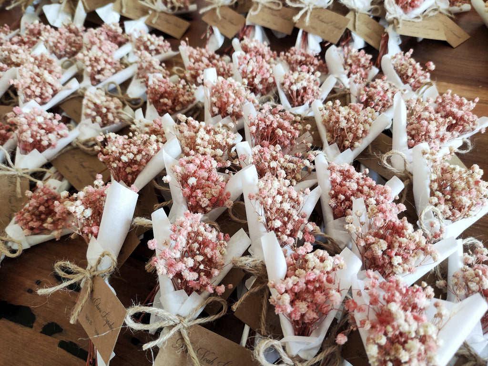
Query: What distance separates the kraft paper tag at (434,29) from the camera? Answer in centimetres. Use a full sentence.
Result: From where the picture was taken, the kraft paper tag at (434,29) is about 45.8 cm away.
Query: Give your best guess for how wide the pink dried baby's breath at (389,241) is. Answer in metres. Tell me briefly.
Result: The pink dried baby's breath at (389,241) measures 0.054 m across.
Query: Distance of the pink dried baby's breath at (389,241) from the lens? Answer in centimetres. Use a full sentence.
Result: Relative to the camera, the pink dried baby's breath at (389,241) sits at a depth of 27.8 cm.
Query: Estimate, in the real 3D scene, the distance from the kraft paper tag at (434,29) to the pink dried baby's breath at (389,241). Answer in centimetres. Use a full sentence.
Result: The kraft paper tag at (434,29) and the pink dried baby's breath at (389,241) sit about 29.1 cm from each other.
